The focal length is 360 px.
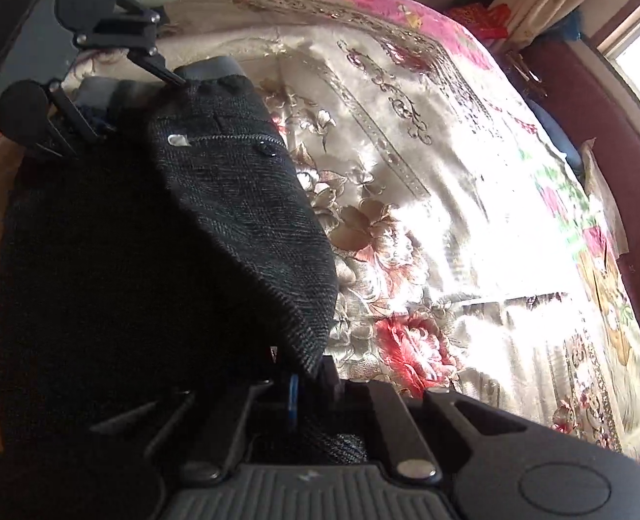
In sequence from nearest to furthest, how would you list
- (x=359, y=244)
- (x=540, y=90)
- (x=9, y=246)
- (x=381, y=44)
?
(x=9, y=246), (x=359, y=244), (x=381, y=44), (x=540, y=90)

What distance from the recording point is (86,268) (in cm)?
20.2

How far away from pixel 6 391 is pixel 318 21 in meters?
0.611

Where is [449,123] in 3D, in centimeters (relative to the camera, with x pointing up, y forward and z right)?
(22.4, 54.3, 21.1)

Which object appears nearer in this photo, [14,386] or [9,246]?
[14,386]

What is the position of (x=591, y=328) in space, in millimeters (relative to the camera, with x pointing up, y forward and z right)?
(-114, 516, 486)

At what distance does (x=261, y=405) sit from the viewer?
8.7 centimetres

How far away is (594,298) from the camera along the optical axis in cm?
57.3

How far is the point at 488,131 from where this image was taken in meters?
0.636

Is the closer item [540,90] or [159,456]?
[159,456]

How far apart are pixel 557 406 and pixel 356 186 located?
1.278 ft

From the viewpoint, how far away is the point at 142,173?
245 millimetres

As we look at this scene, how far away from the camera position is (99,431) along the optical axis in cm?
5.9

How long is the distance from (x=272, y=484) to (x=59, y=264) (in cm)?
22.0

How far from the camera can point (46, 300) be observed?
0.183m

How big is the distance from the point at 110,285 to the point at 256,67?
0.306 metres

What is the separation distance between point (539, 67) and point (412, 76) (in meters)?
1.683

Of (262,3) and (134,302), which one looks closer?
(134,302)

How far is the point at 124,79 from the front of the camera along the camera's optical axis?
0.295 meters

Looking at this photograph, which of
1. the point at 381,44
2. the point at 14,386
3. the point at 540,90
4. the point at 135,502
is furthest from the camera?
the point at 540,90

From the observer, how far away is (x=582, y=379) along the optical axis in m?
0.443

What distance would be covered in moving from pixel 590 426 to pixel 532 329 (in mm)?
212

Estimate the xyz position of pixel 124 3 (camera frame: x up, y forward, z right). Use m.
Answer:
(0.185, 0.186, -0.136)
